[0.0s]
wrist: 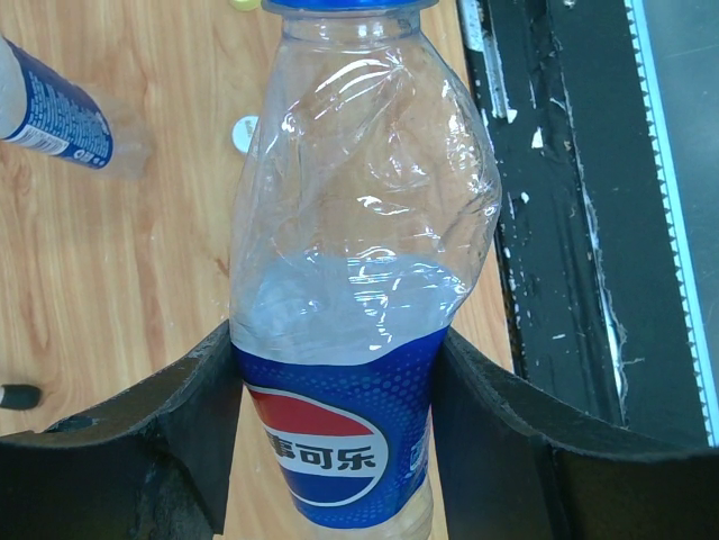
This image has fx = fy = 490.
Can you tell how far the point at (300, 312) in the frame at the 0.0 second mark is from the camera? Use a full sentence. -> In camera coordinates, the point at (300, 312) in the frame at the 0.0 second mark has a depth of 11.1cm.
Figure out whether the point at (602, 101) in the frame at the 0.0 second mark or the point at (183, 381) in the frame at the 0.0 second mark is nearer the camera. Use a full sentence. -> Weighing the point at (183, 381) in the frame at the 0.0 second mark against the point at (602, 101) in the frame at the 0.0 second mark for camera distance, the nearer is the point at (183, 381) in the frame at the 0.0 second mark.
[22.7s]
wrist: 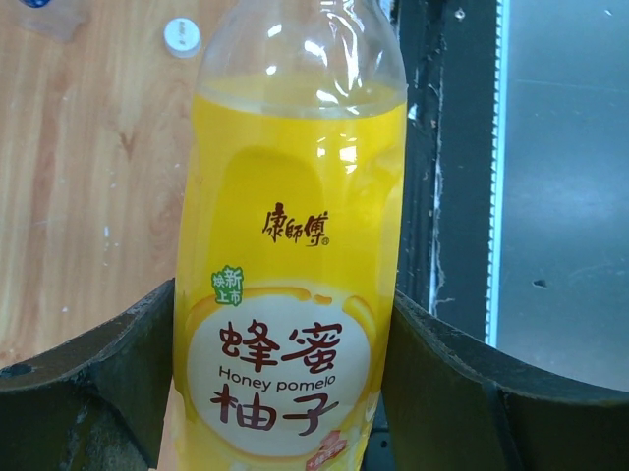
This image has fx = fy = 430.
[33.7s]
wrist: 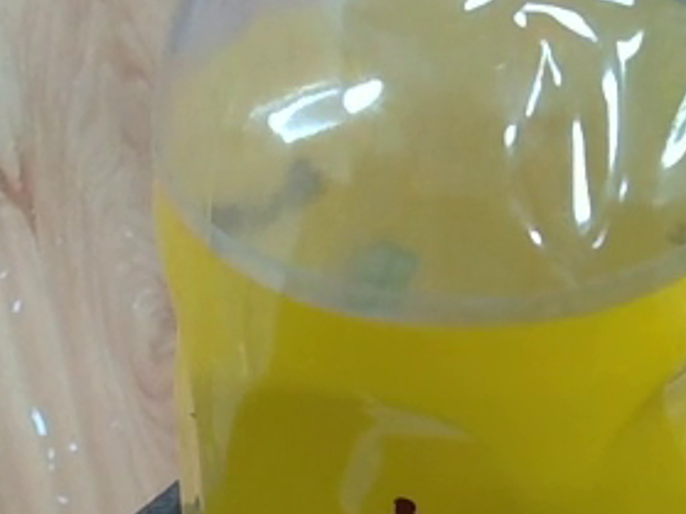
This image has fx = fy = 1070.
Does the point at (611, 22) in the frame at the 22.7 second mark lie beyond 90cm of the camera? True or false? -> false
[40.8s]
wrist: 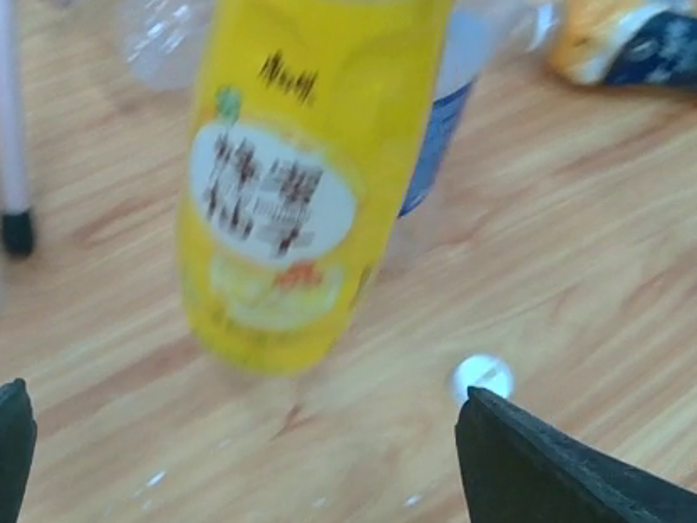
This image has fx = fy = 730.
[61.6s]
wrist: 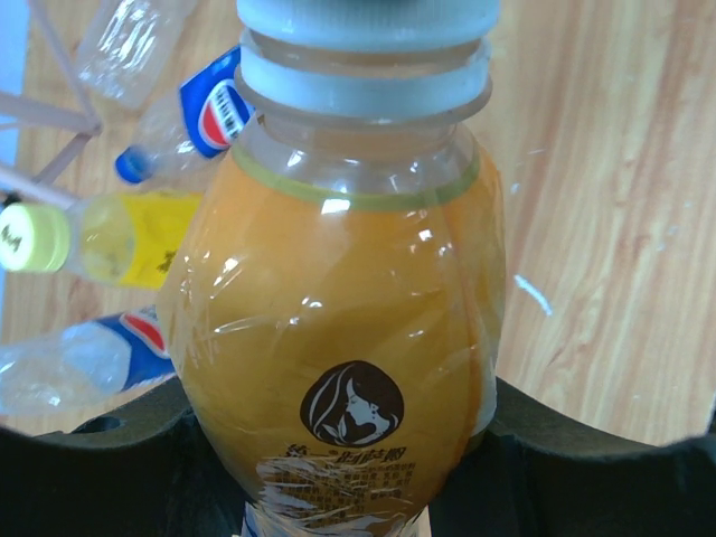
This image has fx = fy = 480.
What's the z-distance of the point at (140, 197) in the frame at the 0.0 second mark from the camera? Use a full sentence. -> The camera is separated from the point at (140, 197) in the frame at the 0.0 second mark by 37.5cm.
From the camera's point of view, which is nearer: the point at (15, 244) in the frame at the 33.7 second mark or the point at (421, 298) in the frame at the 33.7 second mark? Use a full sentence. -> Weighing the point at (15, 244) in the frame at the 33.7 second mark against the point at (421, 298) in the frame at the 33.7 second mark for camera distance, the nearer is the point at (421, 298) in the frame at the 33.7 second mark.
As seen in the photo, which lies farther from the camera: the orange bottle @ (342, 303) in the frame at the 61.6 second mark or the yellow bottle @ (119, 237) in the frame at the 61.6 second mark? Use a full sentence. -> Given the orange bottle @ (342, 303) in the frame at the 61.6 second mark and the yellow bottle @ (119, 237) in the frame at the 61.6 second mark, the farther one from the lens is the yellow bottle.
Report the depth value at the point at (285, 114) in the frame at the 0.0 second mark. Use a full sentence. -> The depth of the point at (285, 114) in the frame at the 0.0 second mark is 10.5cm.
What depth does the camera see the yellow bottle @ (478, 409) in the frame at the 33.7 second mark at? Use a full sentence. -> From the lens, the yellow bottle @ (478, 409) in the frame at the 33.7 second mark is about 7.4cm away.
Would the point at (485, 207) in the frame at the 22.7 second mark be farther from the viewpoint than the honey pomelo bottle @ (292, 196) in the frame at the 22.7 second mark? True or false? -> true
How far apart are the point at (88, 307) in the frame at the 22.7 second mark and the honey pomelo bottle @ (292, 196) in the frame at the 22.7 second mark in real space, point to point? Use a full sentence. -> As the crow flies, the point at (88, 307) in the frame at the 22.7 second mark to the honey pomelo bottle @ (292, 196) in the frame at the 22.7 second mark is 30.9cm.
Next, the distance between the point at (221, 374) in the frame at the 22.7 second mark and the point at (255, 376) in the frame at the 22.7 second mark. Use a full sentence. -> The 3D distance between the point at (221, 374) in the frame at the 22.7 second mark and the point at (255, 376) in the frame at the 22.7 second mark comes to 0.8cm.
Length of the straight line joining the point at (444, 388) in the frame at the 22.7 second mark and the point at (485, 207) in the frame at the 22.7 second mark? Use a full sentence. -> As the crow flies, the point at (444, 388) in the frame at the 22.7 second mark to the point at (485, 207) in the frame at the 22.7 second mark is 34.8cm.
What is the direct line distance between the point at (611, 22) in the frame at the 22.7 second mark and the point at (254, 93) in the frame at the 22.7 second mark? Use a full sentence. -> The vector from the point at (611, 22) in the frame at the 22.7 second mark to the point at (254, 93) in the frame at the 22.7 second mark has a length of 50.8cm.
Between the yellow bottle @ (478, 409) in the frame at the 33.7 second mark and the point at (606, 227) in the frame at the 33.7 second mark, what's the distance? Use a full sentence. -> Measured point to point, the yellow bottle @ (478, 409) in the frame at the 33.7 second mark and the point at (606, 227) in the frame at the 33.7 second mark are 1.5cm apart.
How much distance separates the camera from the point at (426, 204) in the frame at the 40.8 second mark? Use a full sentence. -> The distance from the camera to the point at (426, 204) in the frame at the 40.8 second mark is 46.8cm.
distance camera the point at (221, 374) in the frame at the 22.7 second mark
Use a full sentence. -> Measured from the camera, the point at (221, 374) in the frame at the 22.7 second mark is 10.0cm away.
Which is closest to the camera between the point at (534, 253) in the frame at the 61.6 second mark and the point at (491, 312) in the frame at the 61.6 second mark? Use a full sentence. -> In the depth comparison of the point at (534, 253) in the frame at the 61.6 second mark and the point at (491, 312) in the frame at the 61.6 second mark, the closer one is the point at (491, 312) in the frame at the 61.6 second mark.
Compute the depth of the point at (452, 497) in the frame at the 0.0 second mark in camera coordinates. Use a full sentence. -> The z-distance from the camera to the point at (452, 497) in the frame at the 0.0 second mark is 11.4cm.
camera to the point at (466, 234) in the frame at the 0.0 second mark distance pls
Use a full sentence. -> The camera is separated from the point at (466, 234) in the frame at the 0.0 second mark by 12.2cm.
